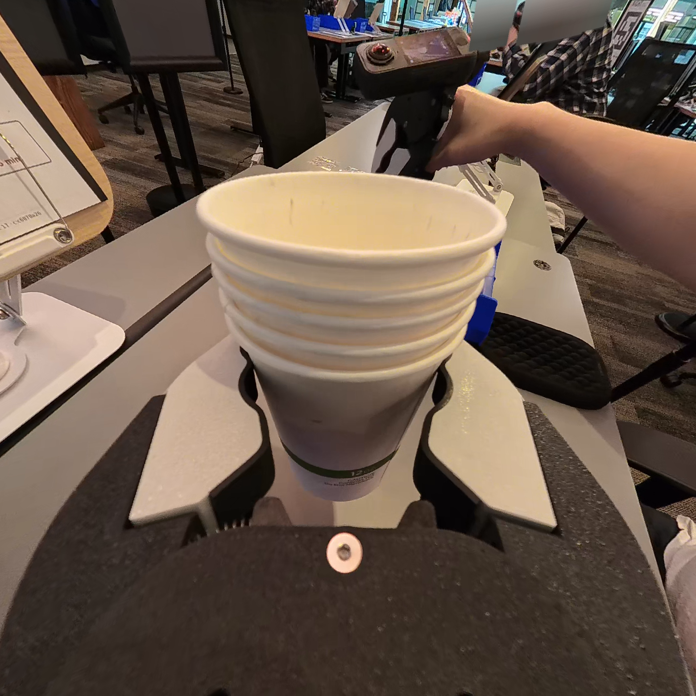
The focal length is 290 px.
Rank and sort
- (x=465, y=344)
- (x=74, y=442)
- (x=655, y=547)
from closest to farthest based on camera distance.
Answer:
(x=465, y=344) → (x=74, y=442) → (x=655, y=547)

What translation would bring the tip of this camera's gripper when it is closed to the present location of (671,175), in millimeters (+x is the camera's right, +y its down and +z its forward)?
(274, -138, 102)

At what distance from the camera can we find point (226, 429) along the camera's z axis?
0.250 feet

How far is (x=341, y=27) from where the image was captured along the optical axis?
11.182 ft

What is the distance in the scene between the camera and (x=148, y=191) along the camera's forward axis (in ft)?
6.44

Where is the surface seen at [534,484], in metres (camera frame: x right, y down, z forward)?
(0.041, 0.030, 0.065)

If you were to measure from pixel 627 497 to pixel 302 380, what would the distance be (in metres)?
0.40

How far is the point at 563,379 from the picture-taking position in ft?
1.23

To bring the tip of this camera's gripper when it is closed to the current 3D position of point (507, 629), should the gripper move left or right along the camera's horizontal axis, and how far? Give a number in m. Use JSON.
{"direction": "right", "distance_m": 0.024}

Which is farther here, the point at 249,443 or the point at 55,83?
the point at 55,83

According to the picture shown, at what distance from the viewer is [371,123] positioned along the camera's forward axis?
1.24m

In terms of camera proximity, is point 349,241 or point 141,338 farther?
point 141,338

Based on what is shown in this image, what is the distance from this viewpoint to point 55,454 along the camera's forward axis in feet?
0.84

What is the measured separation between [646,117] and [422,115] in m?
2.18

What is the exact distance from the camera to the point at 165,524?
56 millimetres

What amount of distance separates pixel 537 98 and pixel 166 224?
202.0 cm

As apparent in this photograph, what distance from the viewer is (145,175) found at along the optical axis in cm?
208.9

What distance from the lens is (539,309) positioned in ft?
1.63

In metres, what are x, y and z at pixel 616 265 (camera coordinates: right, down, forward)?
(1.990, -0.613, 2.162)

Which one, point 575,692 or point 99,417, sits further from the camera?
point 99,417

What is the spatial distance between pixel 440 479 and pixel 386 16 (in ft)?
23.65

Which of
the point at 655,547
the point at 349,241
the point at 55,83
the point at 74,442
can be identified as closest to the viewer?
the point at 349,241

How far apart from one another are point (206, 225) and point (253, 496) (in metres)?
0.07

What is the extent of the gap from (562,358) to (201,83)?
5.43 meters

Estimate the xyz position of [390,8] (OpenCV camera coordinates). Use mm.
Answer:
(707, -5589, 4807)

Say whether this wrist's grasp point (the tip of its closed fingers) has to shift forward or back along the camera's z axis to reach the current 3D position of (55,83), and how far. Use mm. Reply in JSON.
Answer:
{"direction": "forward", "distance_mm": 1763}

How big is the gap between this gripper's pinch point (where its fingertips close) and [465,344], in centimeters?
5.6
